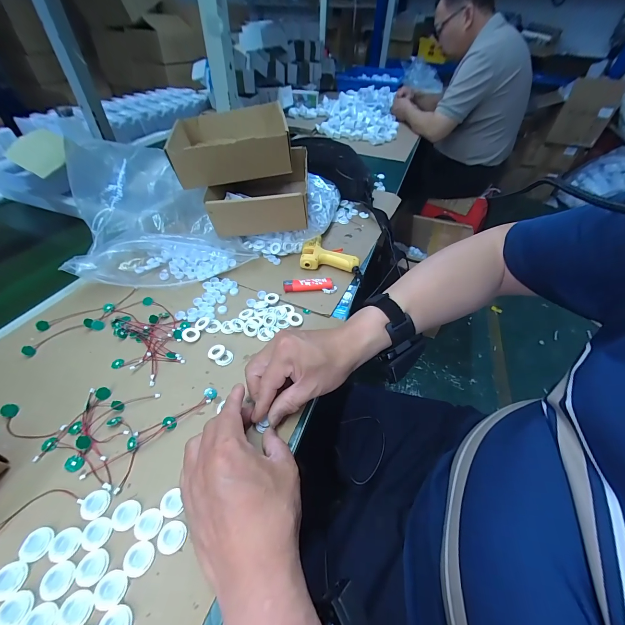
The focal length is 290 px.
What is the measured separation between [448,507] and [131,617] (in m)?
0.286

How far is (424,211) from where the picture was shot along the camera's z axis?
1484mm

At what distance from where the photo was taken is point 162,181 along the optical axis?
0.593 m

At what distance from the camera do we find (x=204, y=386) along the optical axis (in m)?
0.356

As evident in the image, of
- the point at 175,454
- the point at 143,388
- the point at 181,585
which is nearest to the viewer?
the point at 181,585

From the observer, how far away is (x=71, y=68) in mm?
728

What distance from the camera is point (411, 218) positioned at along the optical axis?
1.394 m

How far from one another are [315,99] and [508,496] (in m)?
1.500

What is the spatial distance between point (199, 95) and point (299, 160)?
1.013 meters

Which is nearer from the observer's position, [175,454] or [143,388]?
[175,454]

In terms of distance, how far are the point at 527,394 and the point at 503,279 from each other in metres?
1.109

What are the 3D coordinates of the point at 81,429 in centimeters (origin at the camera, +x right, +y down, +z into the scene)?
(-24.9, 12.7, 31.1)

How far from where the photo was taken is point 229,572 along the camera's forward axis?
0.208m

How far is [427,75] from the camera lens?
1622 millimetres

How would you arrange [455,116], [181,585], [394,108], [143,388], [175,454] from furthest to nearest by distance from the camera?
1. [394,108]
2. [455,116]
3. [143,388]
4. [175,454]
5. [181,585]

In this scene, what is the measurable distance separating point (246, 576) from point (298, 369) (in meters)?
0.163

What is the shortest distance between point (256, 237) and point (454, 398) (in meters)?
1.034

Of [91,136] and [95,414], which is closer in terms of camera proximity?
[95,414]

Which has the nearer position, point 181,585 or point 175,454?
point 181,585

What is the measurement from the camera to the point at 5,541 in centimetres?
24.3

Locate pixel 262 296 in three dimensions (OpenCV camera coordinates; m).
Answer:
(-0.080, -0.026, 0.462)

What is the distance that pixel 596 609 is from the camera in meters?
0.183

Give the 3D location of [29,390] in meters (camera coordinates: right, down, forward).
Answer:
(-0.334, 0.093, 0.340)
